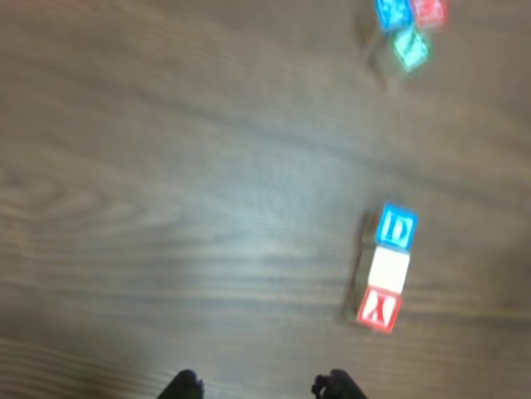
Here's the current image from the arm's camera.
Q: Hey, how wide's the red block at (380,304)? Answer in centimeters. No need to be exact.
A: 3 centimeters.
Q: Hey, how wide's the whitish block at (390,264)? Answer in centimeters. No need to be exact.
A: 3 centimeters.
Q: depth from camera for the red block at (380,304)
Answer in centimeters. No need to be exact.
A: 34 centimeters.
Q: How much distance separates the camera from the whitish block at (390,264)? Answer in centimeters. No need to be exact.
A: 34 centimeters.
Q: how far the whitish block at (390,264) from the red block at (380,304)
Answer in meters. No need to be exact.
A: 0.03 meters.
